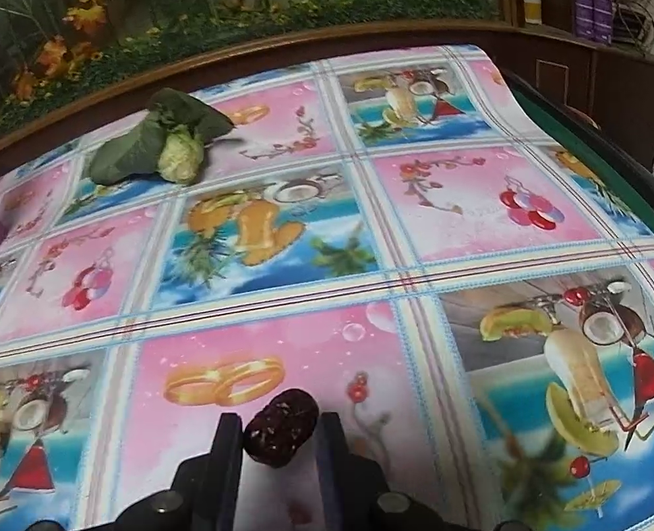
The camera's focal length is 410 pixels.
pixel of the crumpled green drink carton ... not in this picture
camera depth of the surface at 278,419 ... 121 mm
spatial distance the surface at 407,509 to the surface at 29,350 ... 236 mm
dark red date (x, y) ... 281,425
